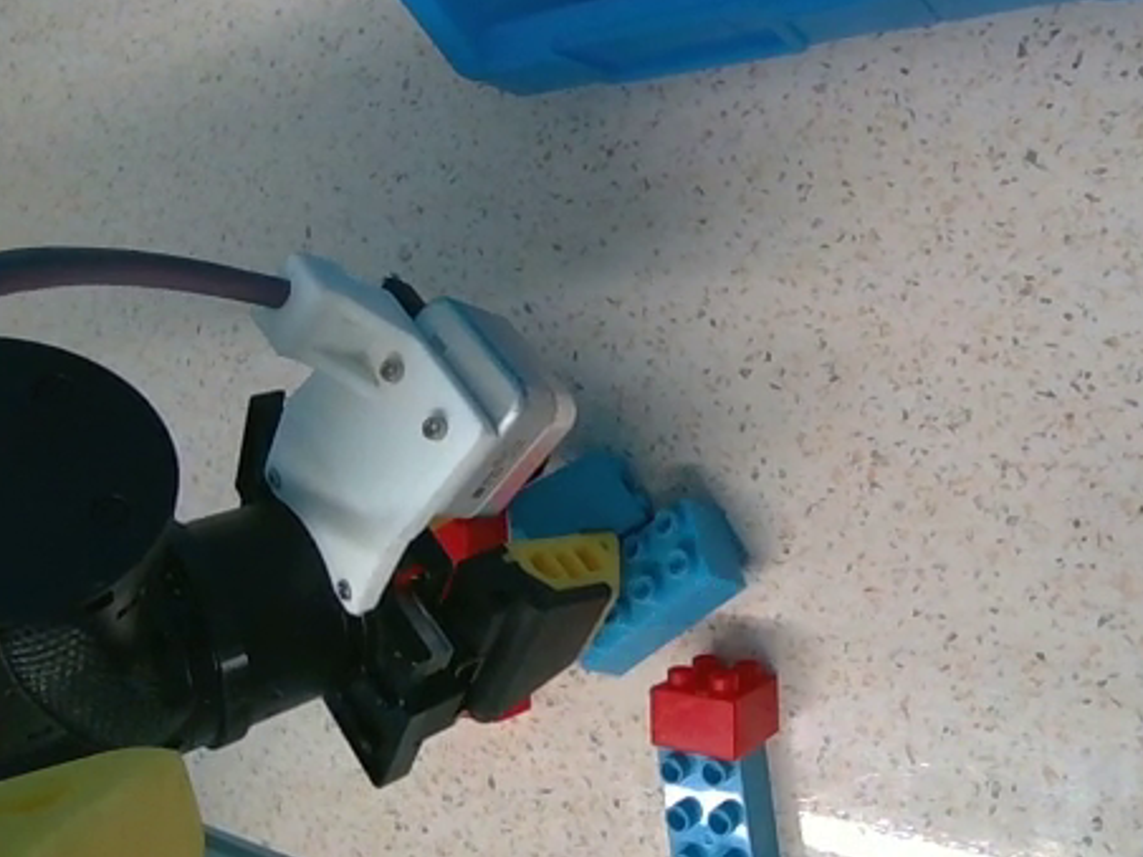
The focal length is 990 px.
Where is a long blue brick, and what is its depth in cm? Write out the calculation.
Position in the image: (724, 835)
Endpoints: (668, 850), (776, 838)
Size in the image = sqrt((776 - 668)^2 + (850 - 838)^2) = 109 px
Physical size: about 3.7 cm
Distance = focal length * physical size / size in the image = 990 * 3.7 / 109 = 33.6 cm
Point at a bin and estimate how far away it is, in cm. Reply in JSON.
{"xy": [681, 26], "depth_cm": 28.6}
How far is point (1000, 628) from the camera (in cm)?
29.3
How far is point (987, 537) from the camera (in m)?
0.294
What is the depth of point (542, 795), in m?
0.388
